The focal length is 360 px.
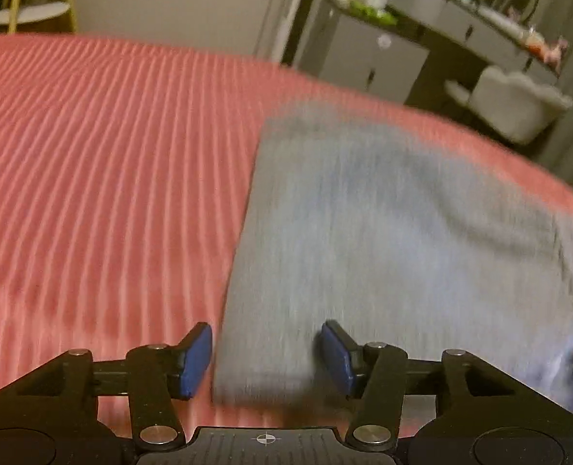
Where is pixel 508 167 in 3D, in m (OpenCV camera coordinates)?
(0.412, -0.123, 0.574)

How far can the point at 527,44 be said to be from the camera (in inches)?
51.66

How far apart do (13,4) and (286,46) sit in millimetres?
1181

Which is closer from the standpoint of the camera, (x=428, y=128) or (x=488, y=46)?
(x=428, y=128)

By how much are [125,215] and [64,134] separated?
0.396ft

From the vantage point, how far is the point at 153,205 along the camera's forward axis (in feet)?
0.818

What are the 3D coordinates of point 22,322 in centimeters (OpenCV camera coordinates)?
(-14.7, 5.0, 15.9)

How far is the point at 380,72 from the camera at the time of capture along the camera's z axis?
4.341 ft

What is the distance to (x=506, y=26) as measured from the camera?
1.195 m

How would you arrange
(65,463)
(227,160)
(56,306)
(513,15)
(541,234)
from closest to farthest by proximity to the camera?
(65,463) < (56,306) < (541,234) < (227,160) < (513,15)

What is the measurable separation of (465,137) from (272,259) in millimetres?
561

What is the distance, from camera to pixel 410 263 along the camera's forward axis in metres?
0.195

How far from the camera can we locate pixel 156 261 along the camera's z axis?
8.57 inches

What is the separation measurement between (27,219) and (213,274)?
0.138 meters

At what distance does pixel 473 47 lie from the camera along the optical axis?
123.6cm

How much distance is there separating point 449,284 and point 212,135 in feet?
0.809

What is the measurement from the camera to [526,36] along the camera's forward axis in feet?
3.941

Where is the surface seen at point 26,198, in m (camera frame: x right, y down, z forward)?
(-0.188, -0.027, 0.214)

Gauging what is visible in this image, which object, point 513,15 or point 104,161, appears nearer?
point 104,161

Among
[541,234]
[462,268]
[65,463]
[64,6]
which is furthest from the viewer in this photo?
[64,6]

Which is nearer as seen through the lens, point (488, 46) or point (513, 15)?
point (488, 46)

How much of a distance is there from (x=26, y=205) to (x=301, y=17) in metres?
1.430

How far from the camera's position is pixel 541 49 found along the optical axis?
1367 mm
